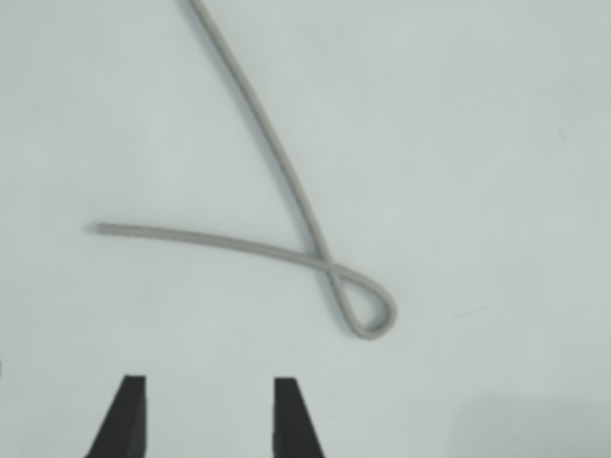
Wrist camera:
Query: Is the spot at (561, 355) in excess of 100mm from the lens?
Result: Yes.
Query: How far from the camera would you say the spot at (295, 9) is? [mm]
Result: 238mm.
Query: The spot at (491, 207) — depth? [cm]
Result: 26.4cm.
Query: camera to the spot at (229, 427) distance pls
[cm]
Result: 27.4cm.
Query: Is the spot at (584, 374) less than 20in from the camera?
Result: Yes.
